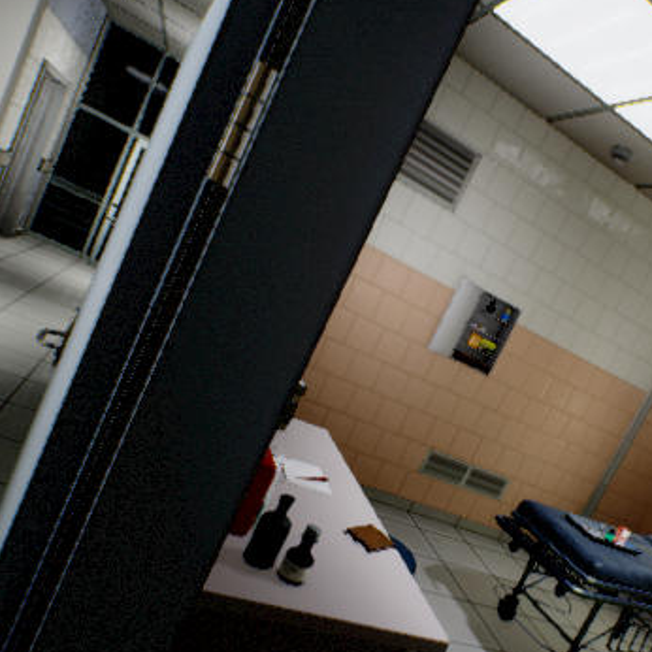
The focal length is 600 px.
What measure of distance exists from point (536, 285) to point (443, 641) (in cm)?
385

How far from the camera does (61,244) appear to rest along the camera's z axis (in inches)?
391

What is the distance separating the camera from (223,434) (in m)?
0.98

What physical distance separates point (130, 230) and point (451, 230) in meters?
3.78

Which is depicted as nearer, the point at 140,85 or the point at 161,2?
the point at 161,2

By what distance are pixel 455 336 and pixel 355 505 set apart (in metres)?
2.60

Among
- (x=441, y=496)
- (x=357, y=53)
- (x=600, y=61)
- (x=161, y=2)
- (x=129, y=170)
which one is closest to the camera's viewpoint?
(x=357, y=53)

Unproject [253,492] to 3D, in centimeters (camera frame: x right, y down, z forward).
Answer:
(-12, 30, 107)

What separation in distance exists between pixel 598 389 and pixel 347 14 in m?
5.04

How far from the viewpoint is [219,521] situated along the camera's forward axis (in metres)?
1.01

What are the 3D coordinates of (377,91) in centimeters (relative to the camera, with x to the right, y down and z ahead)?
(8, -34, 93)

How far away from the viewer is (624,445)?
531 centimetres

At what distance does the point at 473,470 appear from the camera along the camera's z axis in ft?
16.6

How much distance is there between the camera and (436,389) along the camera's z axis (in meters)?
4.85

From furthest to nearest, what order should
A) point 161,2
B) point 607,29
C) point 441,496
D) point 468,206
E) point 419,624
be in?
1. point 161,2
2. point 441,496
3. point 468,206
4. point 607,29
5. point 419,624

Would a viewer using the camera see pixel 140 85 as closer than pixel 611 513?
No

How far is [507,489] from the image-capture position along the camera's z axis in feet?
17.0

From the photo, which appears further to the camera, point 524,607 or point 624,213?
point 624,213

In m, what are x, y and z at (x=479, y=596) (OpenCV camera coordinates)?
(1.07, 1.89, 3.92)

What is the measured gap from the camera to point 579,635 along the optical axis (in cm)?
314

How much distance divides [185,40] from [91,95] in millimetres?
1988

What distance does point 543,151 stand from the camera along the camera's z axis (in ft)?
15.2

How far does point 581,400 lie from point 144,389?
16.3ft
